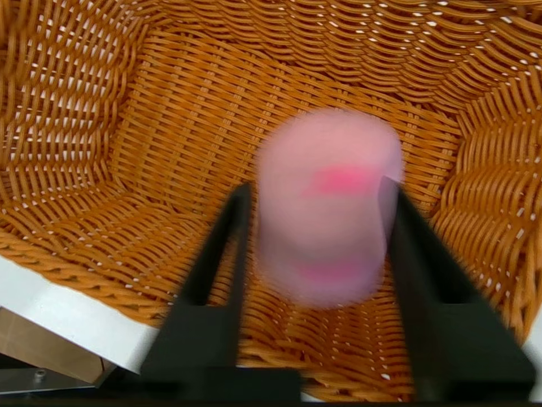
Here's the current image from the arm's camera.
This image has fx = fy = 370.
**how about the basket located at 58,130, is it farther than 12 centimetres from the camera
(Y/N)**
Y

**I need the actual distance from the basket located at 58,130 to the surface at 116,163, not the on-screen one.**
It's about 4.9 centimetres.

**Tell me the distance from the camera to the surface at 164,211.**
Maybe 26.4 centimetres.

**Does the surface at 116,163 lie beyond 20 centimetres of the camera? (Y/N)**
Y

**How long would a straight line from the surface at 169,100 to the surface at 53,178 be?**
Roughly 9.5 centimetres in a straight line.

